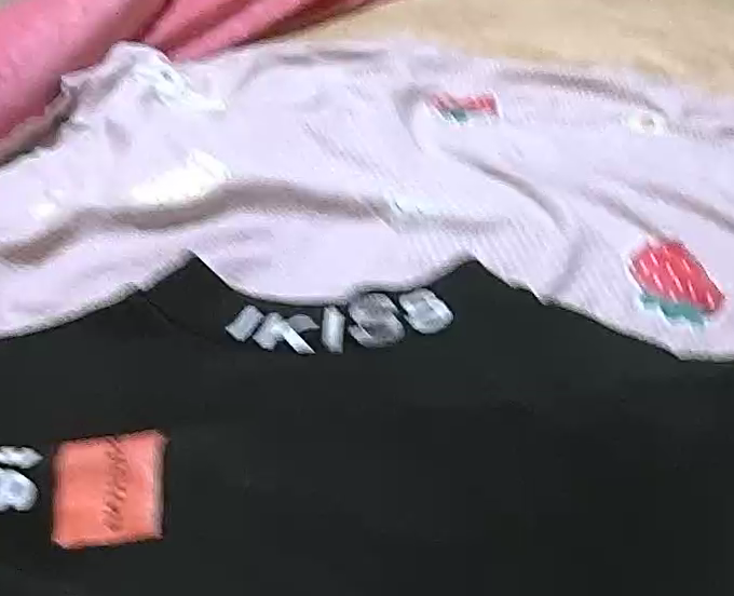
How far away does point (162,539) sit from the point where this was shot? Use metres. It's roughly 0.194 metres from the lens.
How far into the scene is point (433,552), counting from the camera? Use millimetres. Its depth is about 184 millimetres.
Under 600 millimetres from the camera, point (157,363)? yes
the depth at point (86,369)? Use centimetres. Point (86,369) sits about 26.6 centimetres away.
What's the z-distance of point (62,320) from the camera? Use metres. Maybe 0.301 metres.
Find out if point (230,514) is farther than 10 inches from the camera no
